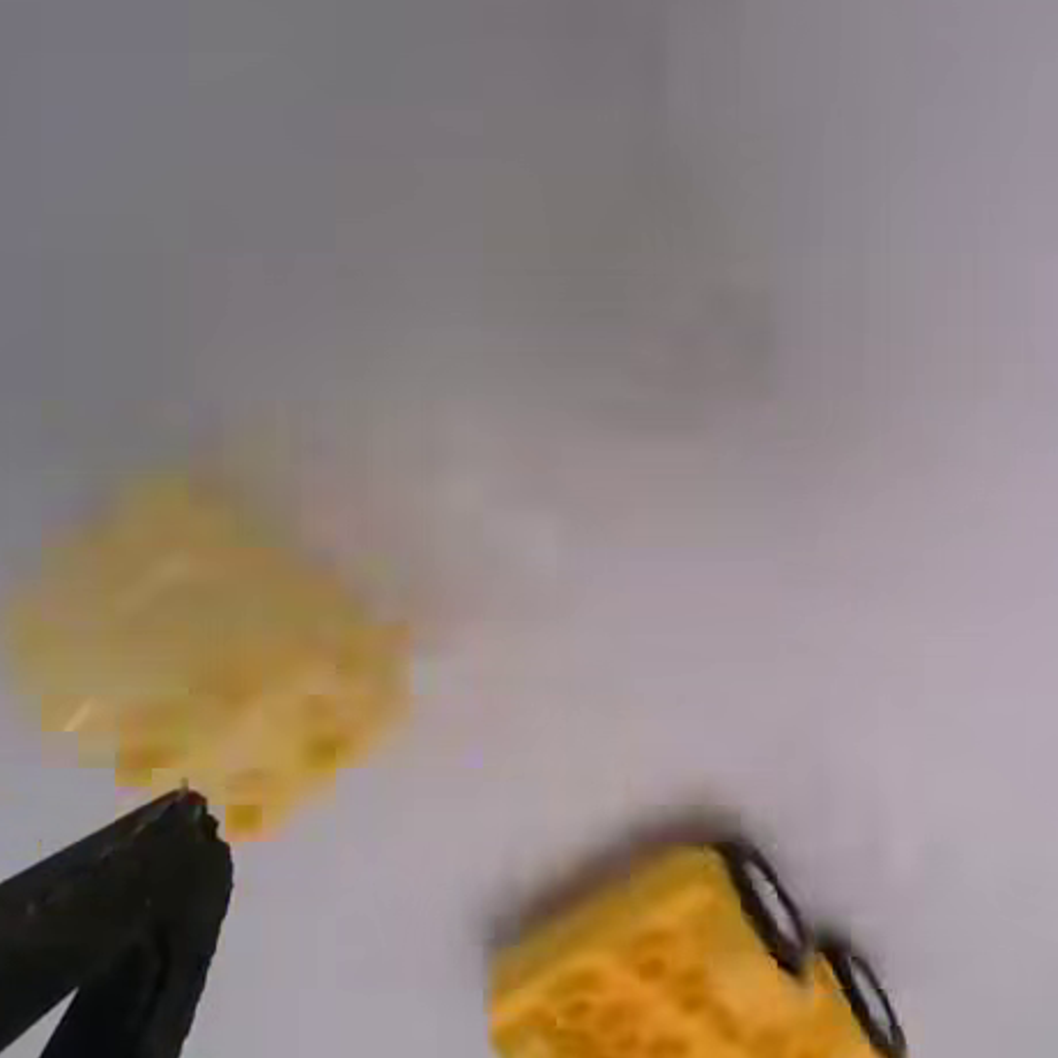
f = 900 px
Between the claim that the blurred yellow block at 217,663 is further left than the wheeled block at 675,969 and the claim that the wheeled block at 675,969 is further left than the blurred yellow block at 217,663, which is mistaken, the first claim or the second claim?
the second claim
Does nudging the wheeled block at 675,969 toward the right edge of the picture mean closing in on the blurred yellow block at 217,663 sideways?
no
